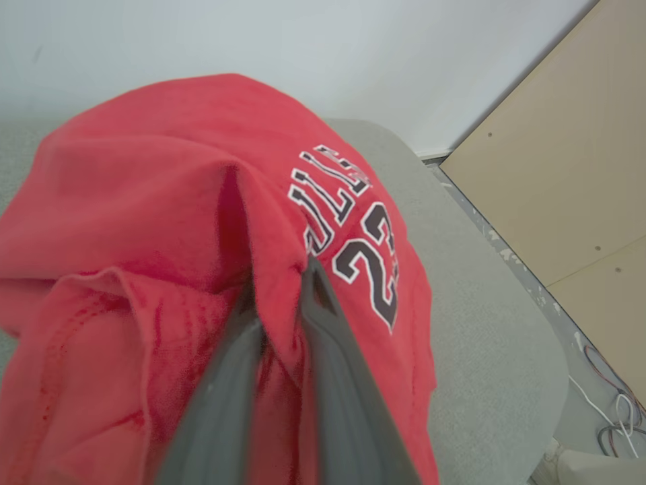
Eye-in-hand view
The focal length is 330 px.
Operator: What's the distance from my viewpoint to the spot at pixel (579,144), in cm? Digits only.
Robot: 100.0
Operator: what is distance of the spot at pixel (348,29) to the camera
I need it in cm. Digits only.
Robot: 56.8
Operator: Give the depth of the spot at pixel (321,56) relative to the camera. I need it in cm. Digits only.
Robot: 57.7
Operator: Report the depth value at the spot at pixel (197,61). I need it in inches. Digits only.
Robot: 17.3
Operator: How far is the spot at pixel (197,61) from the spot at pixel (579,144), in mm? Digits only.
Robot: 1058
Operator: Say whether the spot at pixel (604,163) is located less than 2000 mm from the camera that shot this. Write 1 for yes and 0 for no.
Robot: 1
